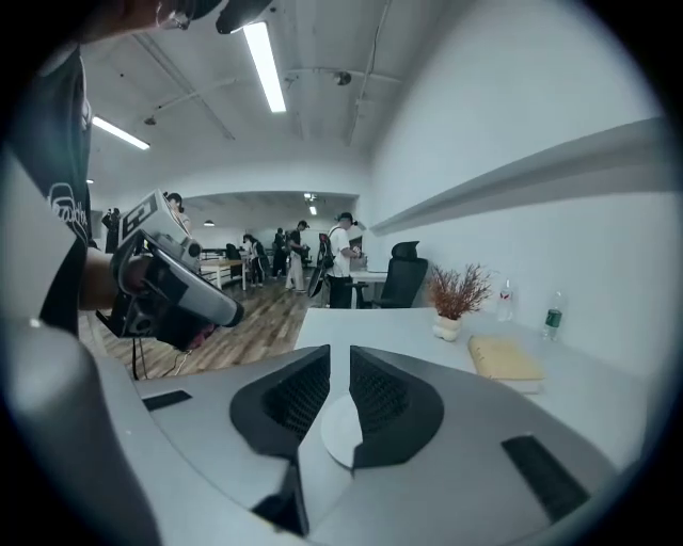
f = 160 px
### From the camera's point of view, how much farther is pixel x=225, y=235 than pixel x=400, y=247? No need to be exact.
2.8 m.

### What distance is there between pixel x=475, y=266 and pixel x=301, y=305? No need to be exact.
2.7 m.

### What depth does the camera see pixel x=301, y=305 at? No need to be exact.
2.9 m.

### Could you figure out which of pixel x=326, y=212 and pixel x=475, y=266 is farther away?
Pixel x=326, y=212.

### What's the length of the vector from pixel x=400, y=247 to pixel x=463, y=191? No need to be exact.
0.7 m.

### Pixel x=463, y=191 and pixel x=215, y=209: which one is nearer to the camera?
Pixel x=463, y=191.

